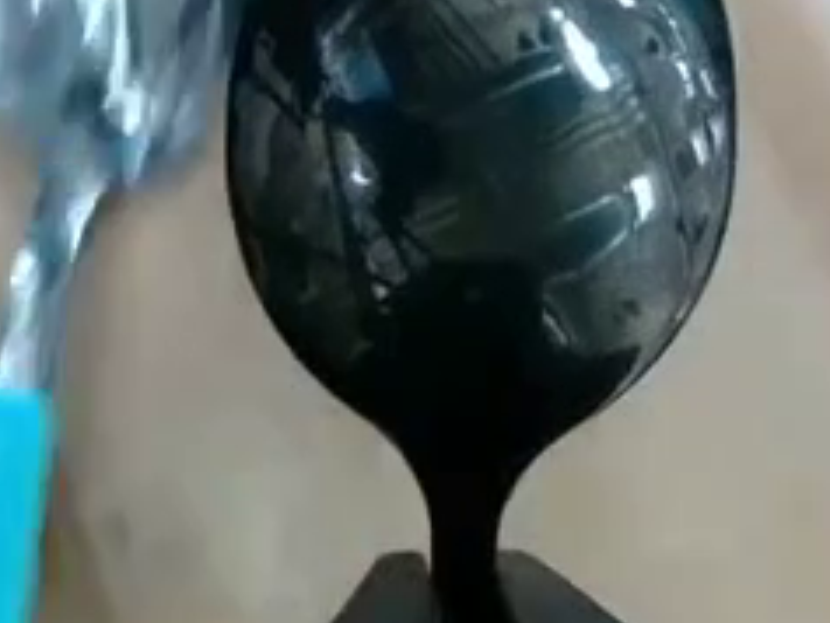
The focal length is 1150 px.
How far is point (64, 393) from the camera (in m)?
0.145
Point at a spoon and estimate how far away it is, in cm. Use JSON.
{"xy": [481, 96], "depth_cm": 8.9}
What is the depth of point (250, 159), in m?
0.097
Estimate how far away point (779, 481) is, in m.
0.141
